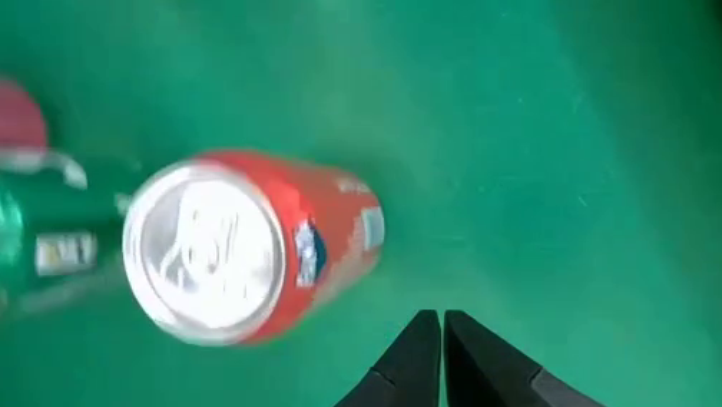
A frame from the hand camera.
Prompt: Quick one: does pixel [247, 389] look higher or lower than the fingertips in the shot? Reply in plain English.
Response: In the shot, pixel [247, 389] appears lower than the fingertips.

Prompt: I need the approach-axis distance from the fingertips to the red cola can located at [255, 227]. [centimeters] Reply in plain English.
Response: Projected onto the approach axis, the distance from the fingertips to the red cola can located at [255, 227] comes to 3.6 cm.

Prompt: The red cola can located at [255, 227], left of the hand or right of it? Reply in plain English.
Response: For alignment with the red cola can located at [255, 227], the direction of travel is left.

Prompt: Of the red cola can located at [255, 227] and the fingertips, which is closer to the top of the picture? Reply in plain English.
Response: The red cola can located at [255, 227] is nearer the top of the picture than the fingertips.

